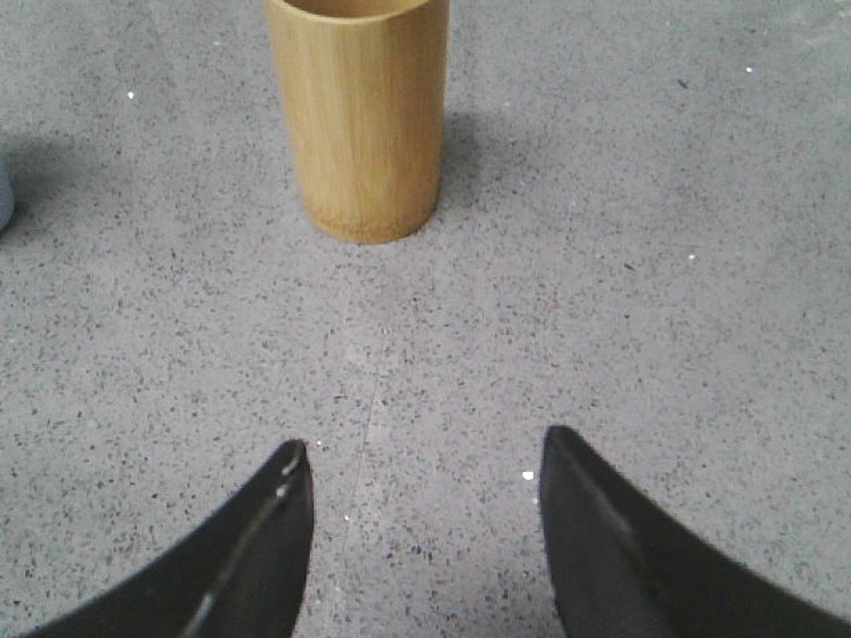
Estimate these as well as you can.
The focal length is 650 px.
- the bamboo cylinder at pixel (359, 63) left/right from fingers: Left: 0.029 m
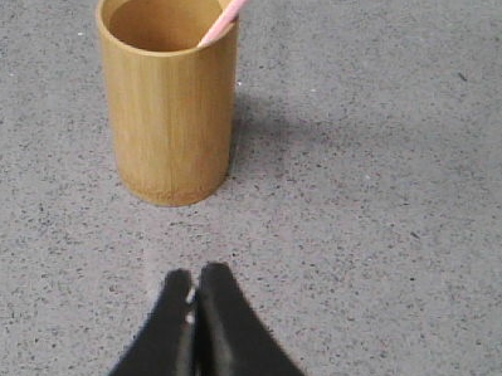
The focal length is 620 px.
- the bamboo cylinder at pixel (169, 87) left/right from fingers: Left: 0.018 m
